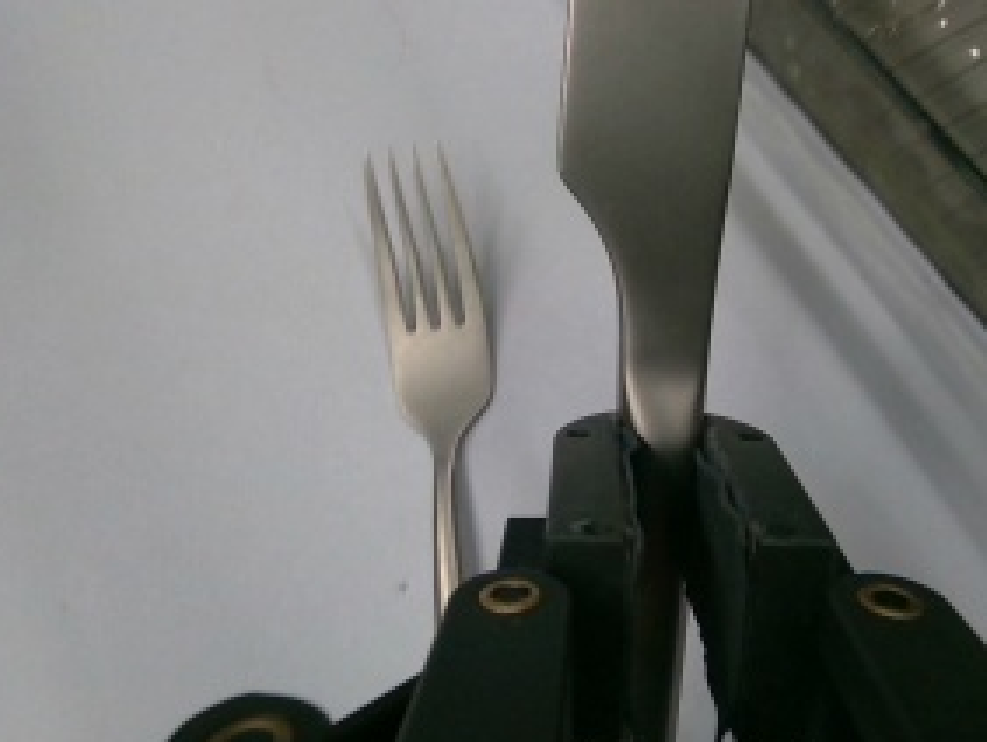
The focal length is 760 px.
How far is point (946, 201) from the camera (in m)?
0.154
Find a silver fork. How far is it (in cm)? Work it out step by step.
Pixel: (435, 306)
Edges: (395, 390), (492, 374)
Size in the image = √((492 − 395)² + (390 − 374)²) = 98 px
Physical size ≈ 2.2 cm
Distance = focal length × physical size / size in the image = 760 × 2.2 / 98 = 17.1 cm
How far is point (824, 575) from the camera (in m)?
0.071
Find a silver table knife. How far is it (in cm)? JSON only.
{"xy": [656, 50], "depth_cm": 7.3}
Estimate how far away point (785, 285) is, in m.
0.170
